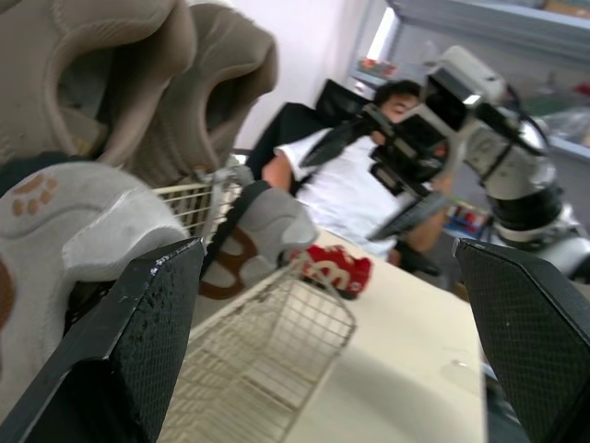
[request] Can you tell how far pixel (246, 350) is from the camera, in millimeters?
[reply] 340 mm
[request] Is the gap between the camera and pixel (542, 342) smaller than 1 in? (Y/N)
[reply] N
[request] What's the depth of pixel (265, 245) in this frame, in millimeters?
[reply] 252 mm
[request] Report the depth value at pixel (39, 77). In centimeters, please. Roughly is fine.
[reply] 13 cm
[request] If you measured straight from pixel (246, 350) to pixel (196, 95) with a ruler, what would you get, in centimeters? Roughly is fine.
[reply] 23 cm
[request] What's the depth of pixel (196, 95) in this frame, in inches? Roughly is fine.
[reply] 8 in
